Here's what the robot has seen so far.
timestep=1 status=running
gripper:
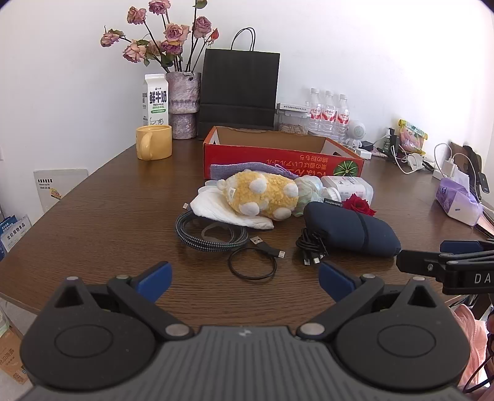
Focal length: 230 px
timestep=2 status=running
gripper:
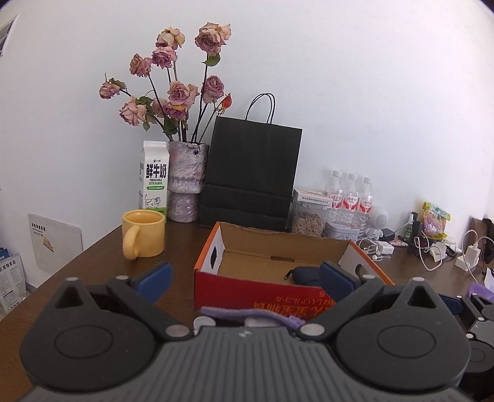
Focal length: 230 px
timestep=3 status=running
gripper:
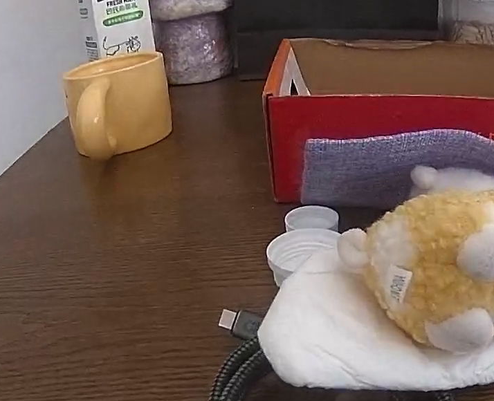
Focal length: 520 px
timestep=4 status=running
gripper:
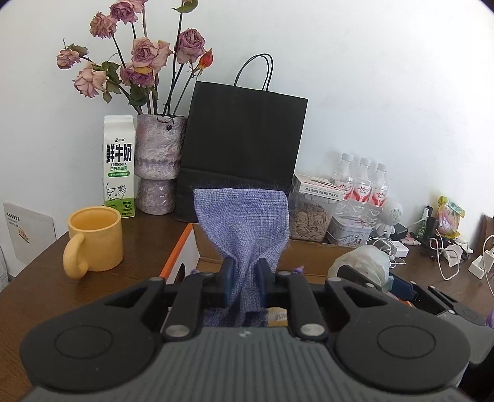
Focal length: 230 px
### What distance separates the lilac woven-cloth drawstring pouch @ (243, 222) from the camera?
161 mm.

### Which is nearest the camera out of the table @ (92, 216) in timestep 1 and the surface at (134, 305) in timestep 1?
The surface at (134, 305) in timestep 1.

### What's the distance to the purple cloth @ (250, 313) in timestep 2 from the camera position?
242 mm.

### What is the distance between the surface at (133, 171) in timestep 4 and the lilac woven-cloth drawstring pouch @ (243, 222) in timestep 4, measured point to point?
427 mm.

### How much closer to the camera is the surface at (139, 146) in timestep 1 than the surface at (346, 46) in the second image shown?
127 mm.

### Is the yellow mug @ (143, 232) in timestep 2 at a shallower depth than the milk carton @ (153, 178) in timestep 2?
Yes.

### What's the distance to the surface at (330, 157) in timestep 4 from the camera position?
600 mm.

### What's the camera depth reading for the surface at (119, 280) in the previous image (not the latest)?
273 mm.

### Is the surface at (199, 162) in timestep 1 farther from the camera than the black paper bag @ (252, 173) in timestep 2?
No.

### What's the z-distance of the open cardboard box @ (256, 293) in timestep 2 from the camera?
303 mm.

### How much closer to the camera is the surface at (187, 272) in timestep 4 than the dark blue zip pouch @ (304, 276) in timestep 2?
87 mm.

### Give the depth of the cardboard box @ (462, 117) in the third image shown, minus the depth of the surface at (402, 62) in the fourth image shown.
-212 mm.

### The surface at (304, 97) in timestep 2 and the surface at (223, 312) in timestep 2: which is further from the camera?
The surface at (304, 97) in timestep 2.

